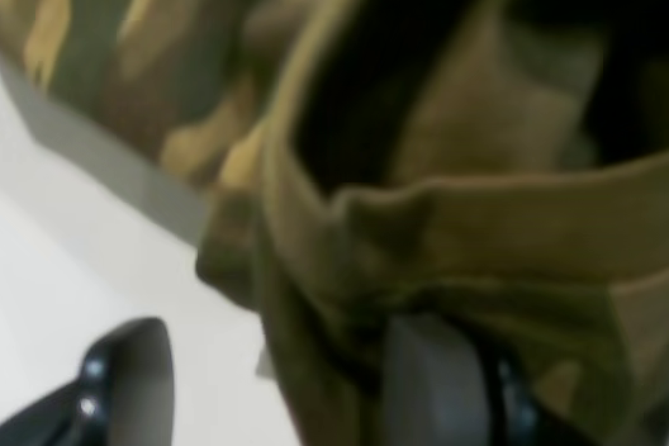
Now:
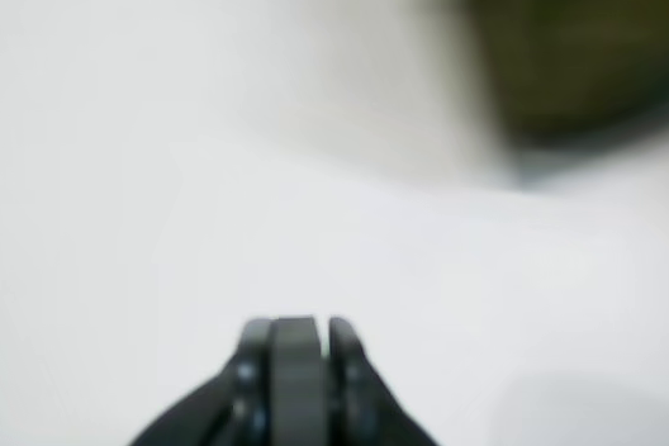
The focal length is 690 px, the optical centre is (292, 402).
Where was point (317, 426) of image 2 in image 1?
moved
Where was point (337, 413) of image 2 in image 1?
on the gripper
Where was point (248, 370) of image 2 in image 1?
on the gripper
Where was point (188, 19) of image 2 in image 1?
out of view
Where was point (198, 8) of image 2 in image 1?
out of view
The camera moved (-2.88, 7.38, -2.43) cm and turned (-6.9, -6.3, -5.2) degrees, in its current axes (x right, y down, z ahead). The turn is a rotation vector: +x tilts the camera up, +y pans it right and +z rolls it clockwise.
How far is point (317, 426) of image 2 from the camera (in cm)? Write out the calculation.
In image 1: it moved, so can't triangulate
Estimated depth ≈ 9.5 cm
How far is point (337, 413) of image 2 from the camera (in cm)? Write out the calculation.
In image 1: it moves with the camera, so can't triangulate
Estimated depth ≈ 9.9 cm
